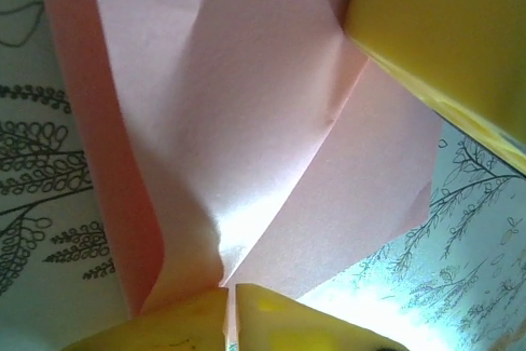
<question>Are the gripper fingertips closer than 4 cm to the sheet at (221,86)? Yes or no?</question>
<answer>no</answer>
